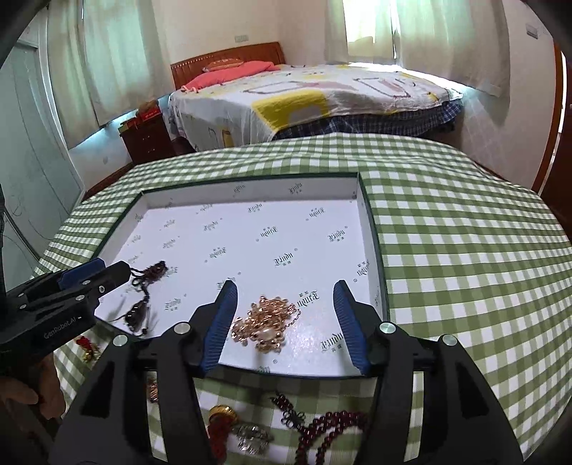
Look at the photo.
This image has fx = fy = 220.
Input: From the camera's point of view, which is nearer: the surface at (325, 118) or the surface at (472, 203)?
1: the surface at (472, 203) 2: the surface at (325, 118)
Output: 1
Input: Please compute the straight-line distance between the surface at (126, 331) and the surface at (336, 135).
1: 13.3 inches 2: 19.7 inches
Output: 2
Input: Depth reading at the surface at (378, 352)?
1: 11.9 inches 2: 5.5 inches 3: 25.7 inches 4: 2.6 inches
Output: 4
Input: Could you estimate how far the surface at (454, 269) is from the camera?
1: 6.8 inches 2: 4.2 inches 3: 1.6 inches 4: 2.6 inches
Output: 1
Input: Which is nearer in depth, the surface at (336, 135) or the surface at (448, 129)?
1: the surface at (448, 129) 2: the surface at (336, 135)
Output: 2
